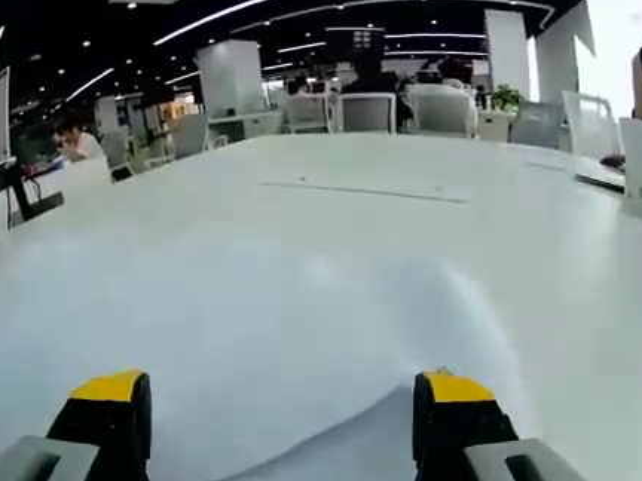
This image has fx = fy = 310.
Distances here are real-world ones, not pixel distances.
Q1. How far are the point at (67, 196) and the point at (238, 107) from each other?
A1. 4.58m.

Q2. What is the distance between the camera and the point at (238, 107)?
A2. 5.46m.

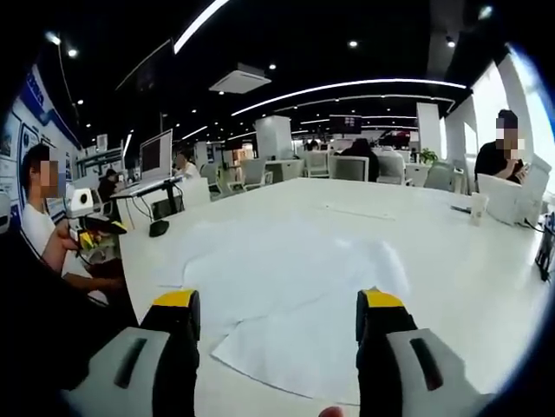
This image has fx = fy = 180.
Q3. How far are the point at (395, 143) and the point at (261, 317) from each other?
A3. 6.57m.

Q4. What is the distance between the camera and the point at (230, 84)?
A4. 2.85m.

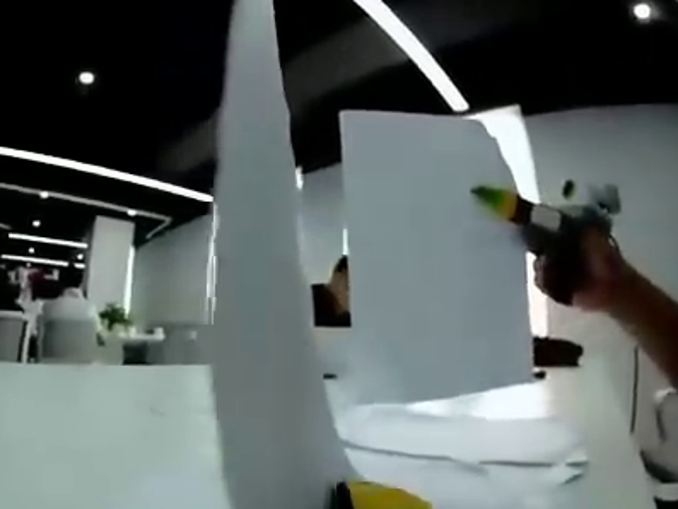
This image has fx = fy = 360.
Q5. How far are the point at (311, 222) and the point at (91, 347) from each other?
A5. 2.46m.

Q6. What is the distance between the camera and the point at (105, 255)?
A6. 4.97m.

